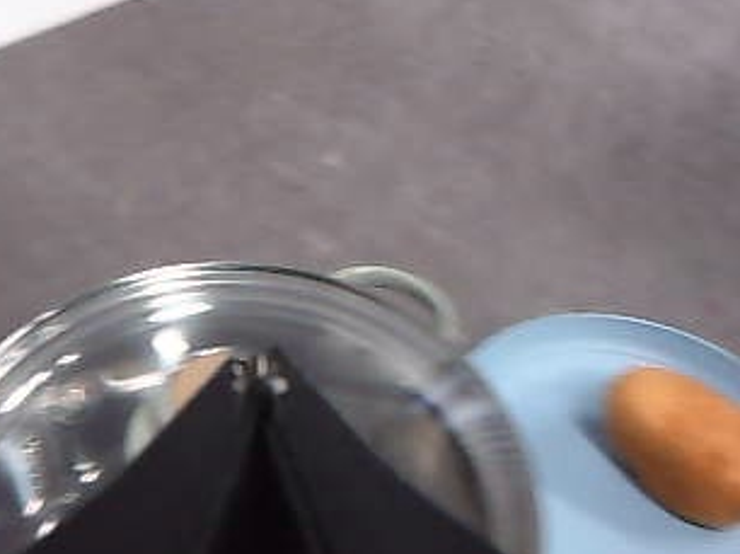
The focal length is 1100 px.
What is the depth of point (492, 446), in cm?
45.3
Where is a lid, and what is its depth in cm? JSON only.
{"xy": [49, 417], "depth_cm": 46.7}
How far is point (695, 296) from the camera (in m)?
0.686
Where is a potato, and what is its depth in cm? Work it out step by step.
Location: (700, 443)
Endpoints: (651, 498), (730, 400)
Size in pixels = √((730 − 651)² + (498 − 400)²) = 126 px
Real size ≈ 6.5 cm
Distance = focal length × real size / size in pixels = 1100 × 6.5 / 126 = 56.7 cm
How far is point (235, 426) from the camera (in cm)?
10.8
